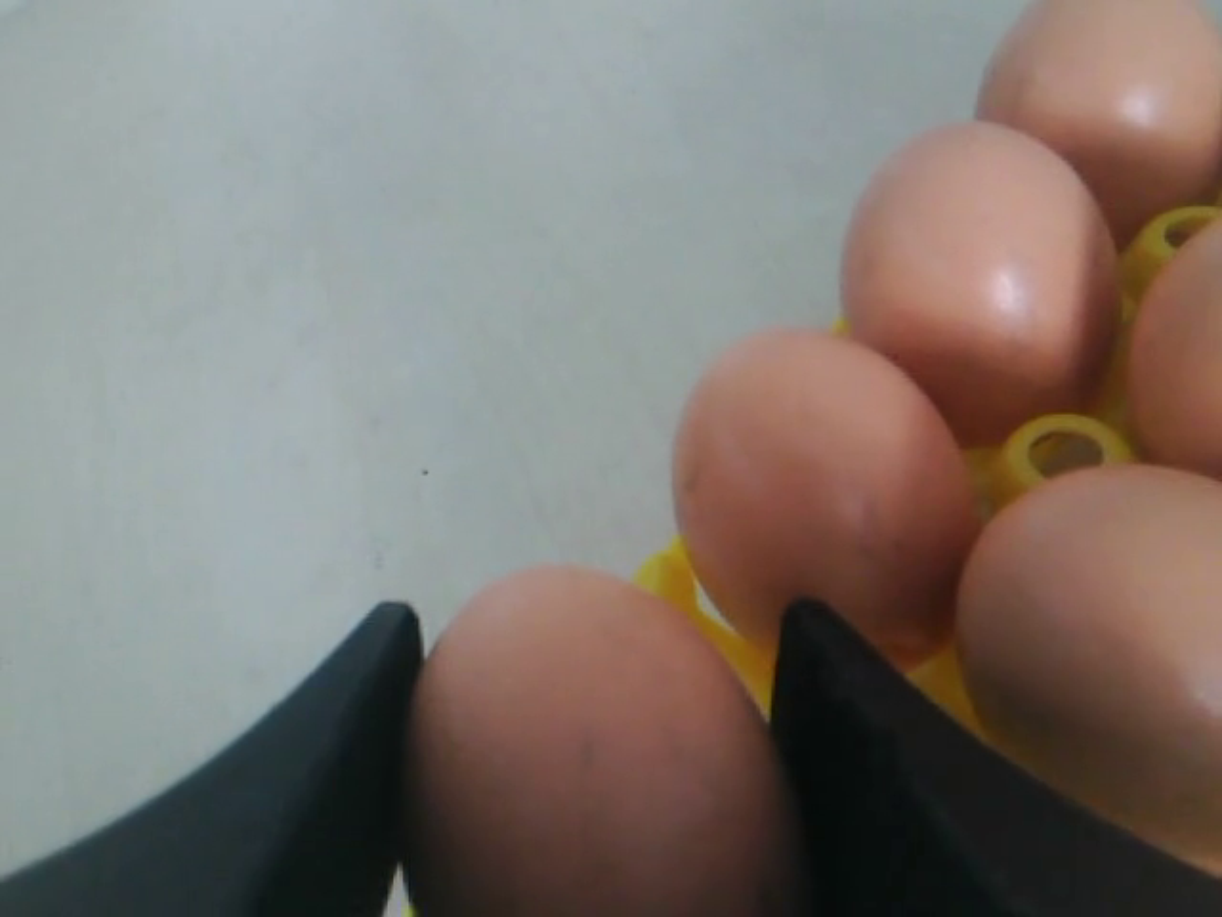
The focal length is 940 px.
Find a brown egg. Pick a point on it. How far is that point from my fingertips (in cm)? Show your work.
Where the fingertips would meet: at (604, 671), depth ≈ 12.0 cm
Brown egg: at (592, 755), depth ≈ 9.3 cm
Forward = object depth − fingertip depth = 9.3 − 12.0 = -2.7 cm
Right of the fingertips ≈ -0.1 cm
Down from the fingertips ≈ 0.1 cm
Distance = √(forward² + right² + down²) = √((-2.7)² + (-0.1)² + 0.1²) = 2.7 cm
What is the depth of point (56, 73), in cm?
57.4
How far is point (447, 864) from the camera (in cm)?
9.2
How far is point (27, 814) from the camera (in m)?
0.235
